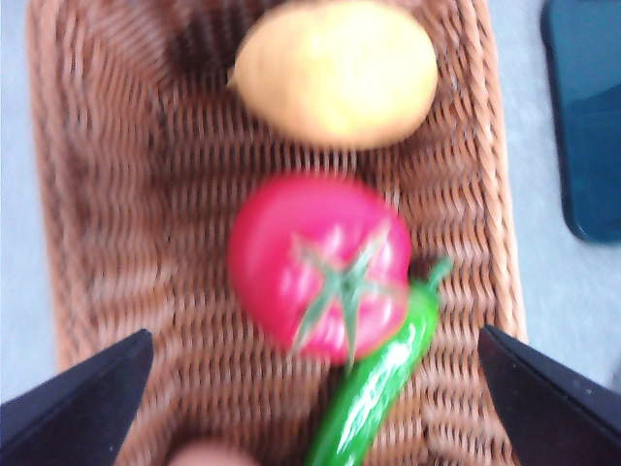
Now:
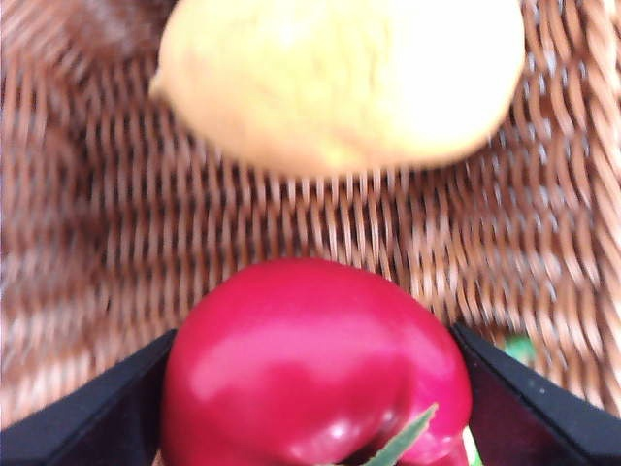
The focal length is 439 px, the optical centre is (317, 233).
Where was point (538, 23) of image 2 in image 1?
[447, 62]
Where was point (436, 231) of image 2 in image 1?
[391, 198]
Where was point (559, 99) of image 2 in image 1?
[459, 104]
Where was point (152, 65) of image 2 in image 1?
[214, 80]
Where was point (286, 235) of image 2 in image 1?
hidden
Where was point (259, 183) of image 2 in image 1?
[277, 156]
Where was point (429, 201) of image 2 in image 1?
[387, 178]
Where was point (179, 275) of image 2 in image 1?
[219, 219]
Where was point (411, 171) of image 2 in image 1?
[377, 157]
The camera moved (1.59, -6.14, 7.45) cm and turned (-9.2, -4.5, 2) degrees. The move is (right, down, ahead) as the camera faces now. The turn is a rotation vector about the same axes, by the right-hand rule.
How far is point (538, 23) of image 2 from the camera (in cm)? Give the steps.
Same point in image 1: (447, 62)
Lens distortion: small
Corrected for the turn = (447, 62) rotated by (9.2, 4.5, -2) degrees = (490, -38)
Disparity in y = -38 − 23 = -61 px
Pixels from centre = -38 − 233 = -271 px
Depth = (focal length × move down − pixels from centre × move ahead) ÷ disparity = (439 × (-6.14) − (-271) × 7.45) ÷ (-61) = (-2695.46 − (-2018.95)) ÷ (-61) = -676.51 ÷ (-61) = 11.1 cm
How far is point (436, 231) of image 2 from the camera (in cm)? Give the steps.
Same point in image 1: (391, 198)
Lens distortion: small
Corrected for the turn = (391, 198) rotated by (9.2, 4.5, -2) degrees = (427, 121)
Disparity in y = 121 − 231 = -110 px
Pixels from centre = 121 − 233 = -112 px
Depth = (focal length × move down − pixels from centre × move ahead) ÷ disparity = (439 × (-6.14) − (-112) × 7.45) ÷ (-110) = (-2695.46 − (-834.4)) ÷ (-110) = -1861.06 ÷ (-110) = 16.9 cm
